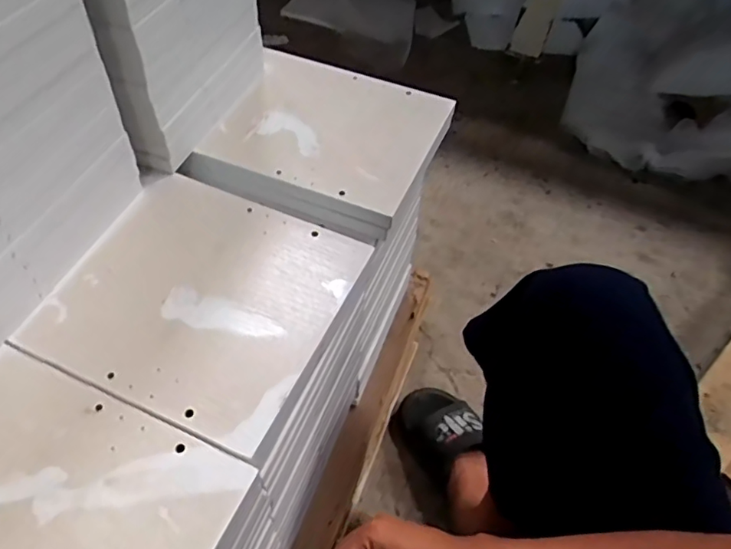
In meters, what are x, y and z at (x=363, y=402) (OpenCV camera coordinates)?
(-0.002, 0.164, 0.702)

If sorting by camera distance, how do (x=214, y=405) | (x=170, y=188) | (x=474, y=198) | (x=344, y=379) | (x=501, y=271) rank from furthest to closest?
(x=474, y=198) > (x=501, y=271) > (x=344, y=379) > (x=170, y=188) > (x=214, y=405)

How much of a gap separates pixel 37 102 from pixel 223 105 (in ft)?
0.699

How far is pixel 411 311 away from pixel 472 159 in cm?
55.2

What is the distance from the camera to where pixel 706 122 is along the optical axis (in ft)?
4.191

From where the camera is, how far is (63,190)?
39.9 cm

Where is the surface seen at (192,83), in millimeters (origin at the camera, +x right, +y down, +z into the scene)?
(-157, -173, 498)

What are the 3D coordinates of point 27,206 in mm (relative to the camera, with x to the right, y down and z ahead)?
(-226, -45, 365)

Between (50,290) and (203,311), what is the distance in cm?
11.5

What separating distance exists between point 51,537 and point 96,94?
11.61 inches

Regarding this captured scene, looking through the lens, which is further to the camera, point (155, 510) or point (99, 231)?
point (99, 231)

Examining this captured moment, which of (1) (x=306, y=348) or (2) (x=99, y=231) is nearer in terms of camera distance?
(1) (x=306, y=348)

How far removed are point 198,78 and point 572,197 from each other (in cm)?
91.3

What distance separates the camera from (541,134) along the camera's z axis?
1.254m

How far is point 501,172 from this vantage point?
47.81 inches

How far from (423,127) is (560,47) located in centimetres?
140.5

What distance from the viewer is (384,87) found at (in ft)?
1.940

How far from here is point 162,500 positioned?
326 millimetres

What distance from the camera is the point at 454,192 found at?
1.156m

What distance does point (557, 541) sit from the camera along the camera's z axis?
1.356ft

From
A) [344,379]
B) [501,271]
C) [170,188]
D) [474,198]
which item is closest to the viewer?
[170,188]

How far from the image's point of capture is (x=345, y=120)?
0.548m

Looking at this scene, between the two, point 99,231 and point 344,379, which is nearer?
point 99,231
